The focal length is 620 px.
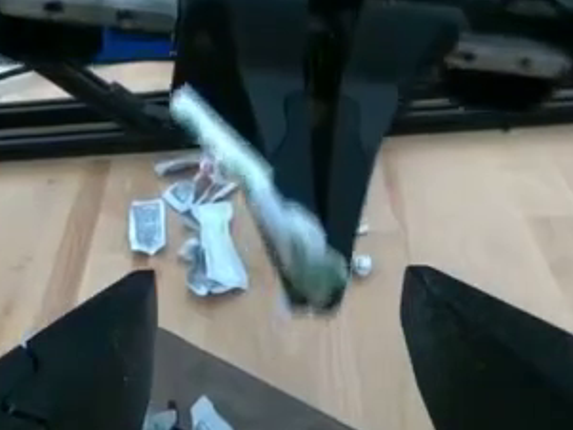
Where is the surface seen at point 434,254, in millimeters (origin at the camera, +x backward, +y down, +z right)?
(-456, 27, 104)

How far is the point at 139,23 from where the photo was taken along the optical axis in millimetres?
174

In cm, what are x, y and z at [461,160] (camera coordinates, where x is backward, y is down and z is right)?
(-53.2, -4.6, 14.4)

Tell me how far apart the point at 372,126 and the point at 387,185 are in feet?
1.164

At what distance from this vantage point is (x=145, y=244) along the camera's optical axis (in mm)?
459

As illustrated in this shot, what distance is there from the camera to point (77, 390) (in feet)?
0.210

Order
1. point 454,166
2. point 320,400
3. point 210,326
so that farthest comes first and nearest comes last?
point 454,166
point 210,326
point 320,400

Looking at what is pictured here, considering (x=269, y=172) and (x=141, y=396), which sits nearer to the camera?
(x=141, y=396)

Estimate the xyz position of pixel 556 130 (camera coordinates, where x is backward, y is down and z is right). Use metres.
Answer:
(-0.559, -0.074, 0.231)

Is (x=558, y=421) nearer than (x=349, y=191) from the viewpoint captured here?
Yes

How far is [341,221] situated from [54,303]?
1.077ft

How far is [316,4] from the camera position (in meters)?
0.171

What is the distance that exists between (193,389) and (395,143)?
310 millimetres

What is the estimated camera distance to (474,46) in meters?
0.192

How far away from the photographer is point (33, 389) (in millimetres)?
62

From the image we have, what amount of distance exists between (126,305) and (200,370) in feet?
0.803

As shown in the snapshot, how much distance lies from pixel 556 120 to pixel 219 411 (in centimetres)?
41.1

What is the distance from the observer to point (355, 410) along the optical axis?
14.45 inches

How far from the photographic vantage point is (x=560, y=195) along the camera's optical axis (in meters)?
0.499

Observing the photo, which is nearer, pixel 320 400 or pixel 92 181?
pixel 320 400

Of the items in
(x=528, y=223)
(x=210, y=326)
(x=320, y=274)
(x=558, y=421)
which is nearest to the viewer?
(x=558, y=421)

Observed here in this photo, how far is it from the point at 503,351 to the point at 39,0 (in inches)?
5.76

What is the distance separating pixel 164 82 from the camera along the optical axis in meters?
0.634
